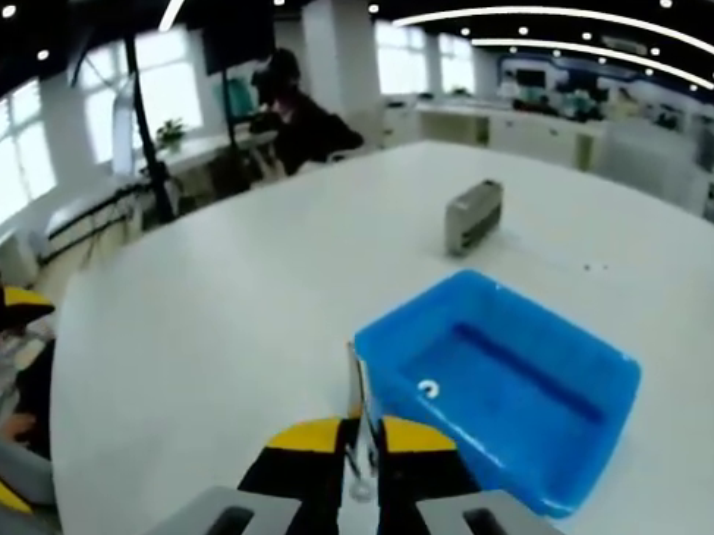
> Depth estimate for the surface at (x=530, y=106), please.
366.6 cm.
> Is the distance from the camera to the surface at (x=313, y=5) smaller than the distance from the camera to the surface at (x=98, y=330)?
No
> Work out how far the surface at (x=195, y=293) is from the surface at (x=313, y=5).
They're about 394.4 cm apart.
